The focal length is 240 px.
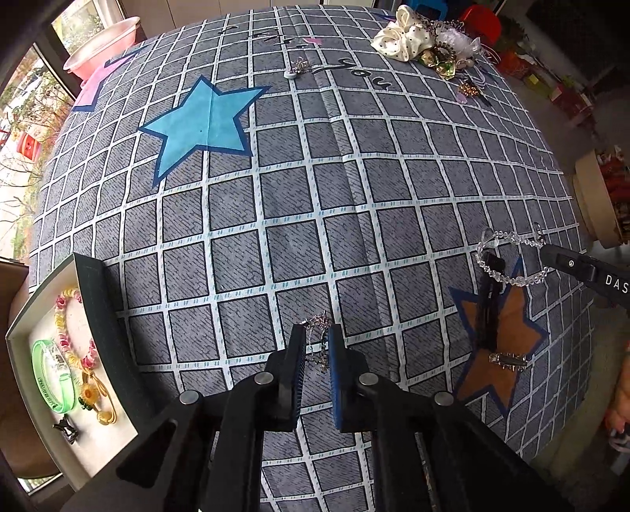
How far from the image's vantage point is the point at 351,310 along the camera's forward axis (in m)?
0.156

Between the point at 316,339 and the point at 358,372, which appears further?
the point at 316,339

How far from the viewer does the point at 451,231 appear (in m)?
0.173

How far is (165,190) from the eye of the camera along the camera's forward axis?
15.6 cm

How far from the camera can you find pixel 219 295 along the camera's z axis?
15.0cm

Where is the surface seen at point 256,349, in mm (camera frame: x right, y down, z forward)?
(-40, 52, 147)

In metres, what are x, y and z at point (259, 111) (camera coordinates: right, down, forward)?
(-0.051, -0.137, 0.174)

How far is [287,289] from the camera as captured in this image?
155 millimetres

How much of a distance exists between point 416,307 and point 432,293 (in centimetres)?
1.7

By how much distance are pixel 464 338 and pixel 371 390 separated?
0.133 metres

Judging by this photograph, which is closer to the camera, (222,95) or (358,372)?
(358,372)

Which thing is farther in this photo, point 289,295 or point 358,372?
point 289,295

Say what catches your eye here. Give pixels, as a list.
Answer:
- pink-yellow bracelet (73, 327)
- clear bead chain (508, 258)
- open jewelry box (97, 315)
- thin silver charm chain (318, 344)
- green bangle (51, 378)

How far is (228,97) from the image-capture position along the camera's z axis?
0.175m

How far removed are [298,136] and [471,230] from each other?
0.537 feet

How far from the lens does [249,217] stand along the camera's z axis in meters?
0.159

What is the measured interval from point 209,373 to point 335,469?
0.119 meters

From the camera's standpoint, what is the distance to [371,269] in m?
0.162
